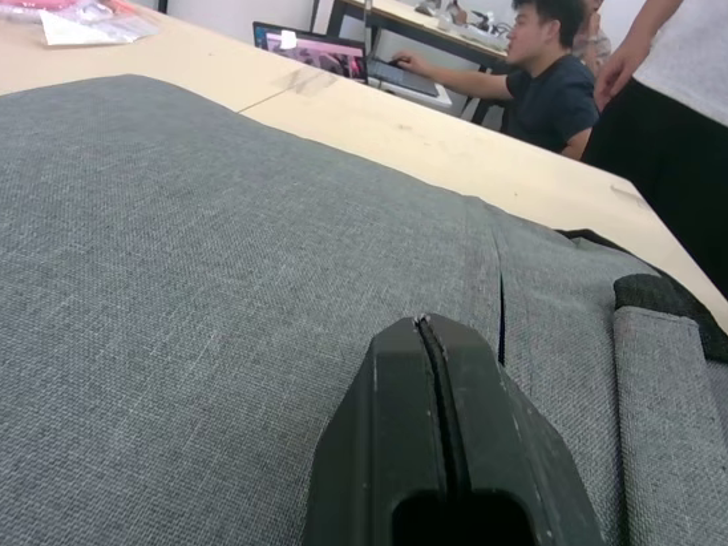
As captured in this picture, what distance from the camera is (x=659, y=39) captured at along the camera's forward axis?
85.5 centimetres

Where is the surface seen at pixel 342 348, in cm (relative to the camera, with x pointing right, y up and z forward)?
(-0.5, -1.6, 11.1)

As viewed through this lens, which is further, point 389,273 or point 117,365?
point 389,273

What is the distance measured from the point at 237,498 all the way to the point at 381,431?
32 mm

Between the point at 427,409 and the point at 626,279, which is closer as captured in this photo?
the point at 427,409

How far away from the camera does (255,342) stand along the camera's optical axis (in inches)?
4.21

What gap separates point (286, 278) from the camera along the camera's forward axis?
12.8cm

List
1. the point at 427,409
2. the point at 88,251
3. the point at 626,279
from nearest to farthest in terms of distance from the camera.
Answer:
the point at 427,409 < the point at 88,251 < the point at 626,279

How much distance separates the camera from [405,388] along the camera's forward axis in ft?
0.22

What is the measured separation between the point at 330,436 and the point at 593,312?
0.12m

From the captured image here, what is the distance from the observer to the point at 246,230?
5.64 inches

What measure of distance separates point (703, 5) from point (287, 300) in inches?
38.72

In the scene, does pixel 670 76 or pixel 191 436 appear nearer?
pixel 191 436

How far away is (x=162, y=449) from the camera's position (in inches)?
3.26

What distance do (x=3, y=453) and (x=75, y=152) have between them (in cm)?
11.0

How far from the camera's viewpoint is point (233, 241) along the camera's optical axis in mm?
137

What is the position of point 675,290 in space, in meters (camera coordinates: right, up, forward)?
(0.105, -0.006, 0.173)

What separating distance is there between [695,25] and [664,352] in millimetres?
918

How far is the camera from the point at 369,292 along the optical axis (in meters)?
0.13

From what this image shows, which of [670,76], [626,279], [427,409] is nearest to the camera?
[427,409]

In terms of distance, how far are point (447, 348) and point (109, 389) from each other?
5.8cm

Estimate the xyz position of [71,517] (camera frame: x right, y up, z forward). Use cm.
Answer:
(-4.1, -3.4, 7.2)

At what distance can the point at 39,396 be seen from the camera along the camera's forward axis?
0.280 feet
